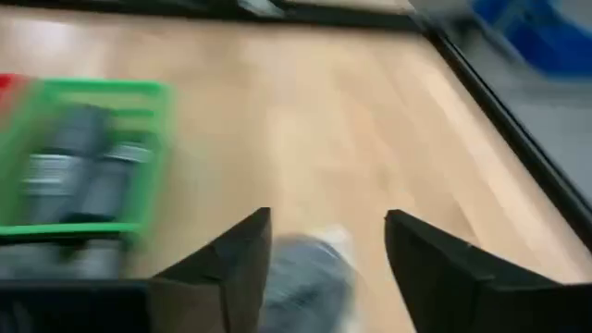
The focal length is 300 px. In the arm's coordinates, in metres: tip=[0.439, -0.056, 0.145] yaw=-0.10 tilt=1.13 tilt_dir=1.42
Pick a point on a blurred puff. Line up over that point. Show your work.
Blurred puff: pixel (310, 287)
Spot straight below the gripper: (290, 332)
Offset right in the picture ≈ 0.013 m
Offset up in the picture ≈ 0.028 m
Picture right, in the arm's axes = (cos(yaw), sin(yaw)) = (cos(-0.10), sin(-0.10)) = (0.995, -0.100)
Picture up, in the arm's axes = (-sin(yaw), cos(yaw)) = (0.100, 0.995)
Move = offset right · picture right + offset up · picture up = 0.013 · (0.995, -0.100) + 0.028 · (0.100, 0.995) = (0.016, 0.027) m
New position = tip + move = (0.439, -0.056) + (0.016, 0.027) = (0.455, -0.029) m
Length of the move = √(0.016² + 0.027²) = 0.031 m
Lined up to begin with (within 0.02 m)? 0.031 ≥ 0.02, so no
